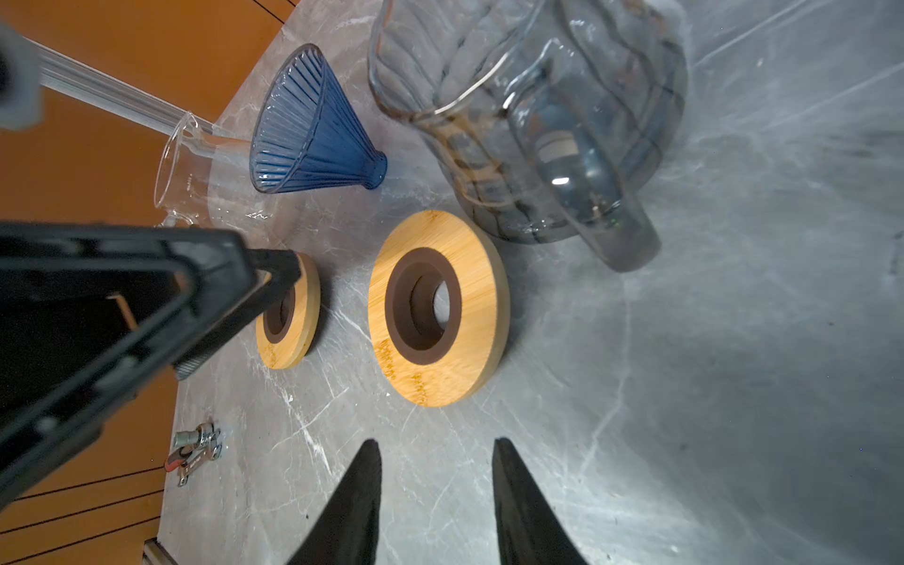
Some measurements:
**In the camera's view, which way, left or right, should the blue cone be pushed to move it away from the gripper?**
Left.

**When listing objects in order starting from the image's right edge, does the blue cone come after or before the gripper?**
After.

